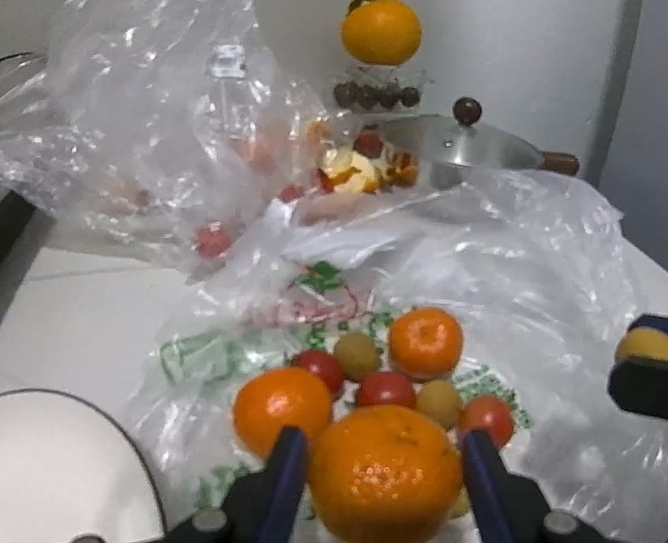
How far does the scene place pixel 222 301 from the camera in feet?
0.792

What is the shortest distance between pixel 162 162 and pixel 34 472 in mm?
220

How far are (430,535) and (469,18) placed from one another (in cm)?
71.3

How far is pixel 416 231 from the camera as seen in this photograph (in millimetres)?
261

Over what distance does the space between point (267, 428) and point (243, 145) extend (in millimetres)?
224

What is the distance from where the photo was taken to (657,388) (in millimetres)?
97

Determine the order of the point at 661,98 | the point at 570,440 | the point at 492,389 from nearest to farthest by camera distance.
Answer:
the point at 570,440 → the point at 492,389 → the point at 661,98

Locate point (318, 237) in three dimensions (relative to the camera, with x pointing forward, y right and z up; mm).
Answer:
(253, -9, 20)

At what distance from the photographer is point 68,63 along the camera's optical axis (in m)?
0.222

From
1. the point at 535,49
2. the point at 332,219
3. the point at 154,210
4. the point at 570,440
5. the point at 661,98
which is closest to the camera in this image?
the point at 570,440

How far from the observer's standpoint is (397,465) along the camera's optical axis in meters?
0.099

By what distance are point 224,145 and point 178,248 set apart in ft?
0.282

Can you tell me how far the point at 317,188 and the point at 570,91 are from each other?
2.142 ft

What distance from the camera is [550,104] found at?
0.718 metres

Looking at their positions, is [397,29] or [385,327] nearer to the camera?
[385,327]

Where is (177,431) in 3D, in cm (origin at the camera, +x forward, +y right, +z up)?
(18.9, -7.7, -7.4)

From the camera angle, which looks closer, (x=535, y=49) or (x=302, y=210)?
(x=302, y=210)

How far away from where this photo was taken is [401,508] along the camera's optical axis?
3.71 inches

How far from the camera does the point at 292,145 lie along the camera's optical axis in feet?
1.140

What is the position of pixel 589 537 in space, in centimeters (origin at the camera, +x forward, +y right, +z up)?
(5.9, 4.7, -4.9)

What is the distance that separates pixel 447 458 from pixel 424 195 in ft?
0.588

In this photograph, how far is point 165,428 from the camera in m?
0.191
